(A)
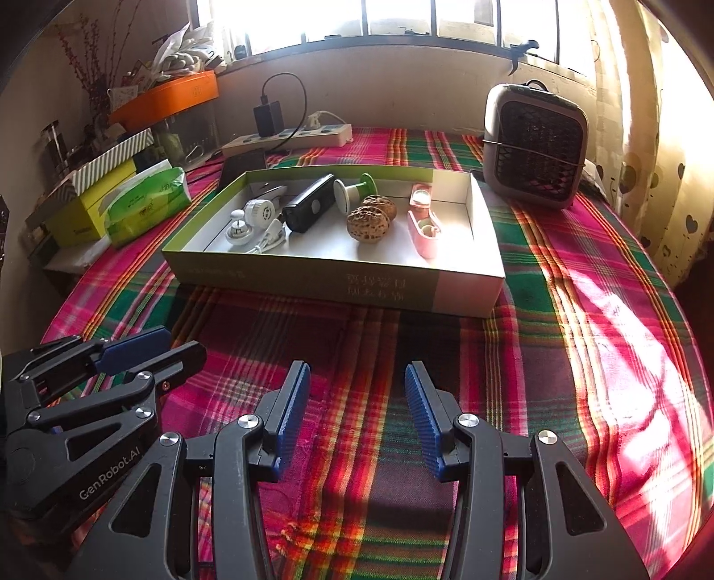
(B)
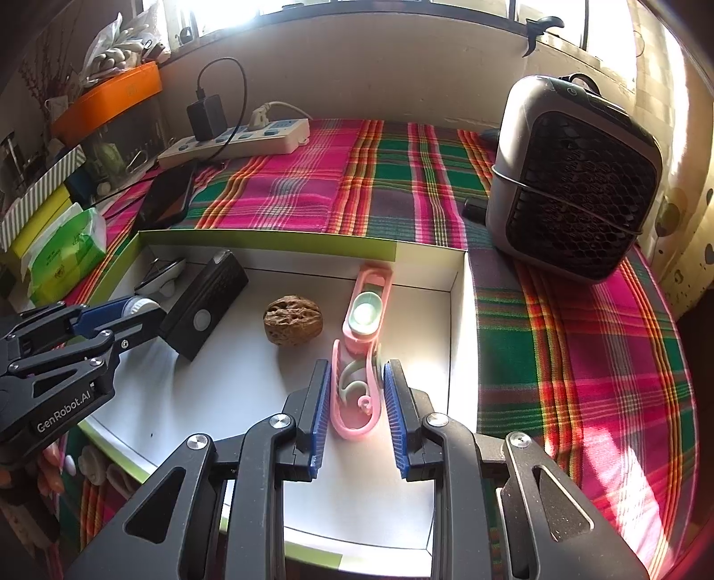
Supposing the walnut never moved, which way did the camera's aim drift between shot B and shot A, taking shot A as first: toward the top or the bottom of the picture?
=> the top
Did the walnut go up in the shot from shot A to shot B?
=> no
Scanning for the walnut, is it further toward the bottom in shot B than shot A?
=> yes
